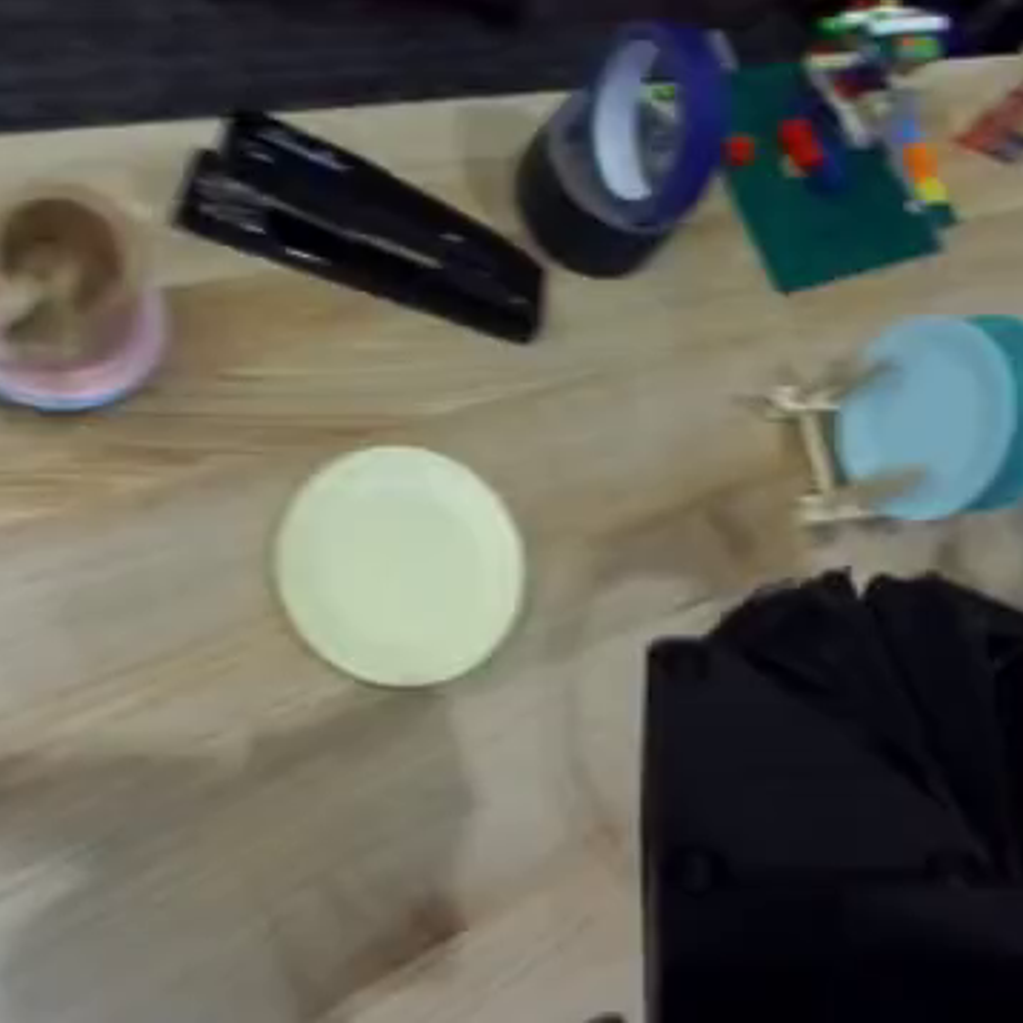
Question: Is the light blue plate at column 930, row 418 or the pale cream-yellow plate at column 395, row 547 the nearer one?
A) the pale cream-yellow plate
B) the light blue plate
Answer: A) the pale cream-yellow plate

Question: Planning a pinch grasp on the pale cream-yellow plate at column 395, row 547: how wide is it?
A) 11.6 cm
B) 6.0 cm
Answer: A) 11.6 cm

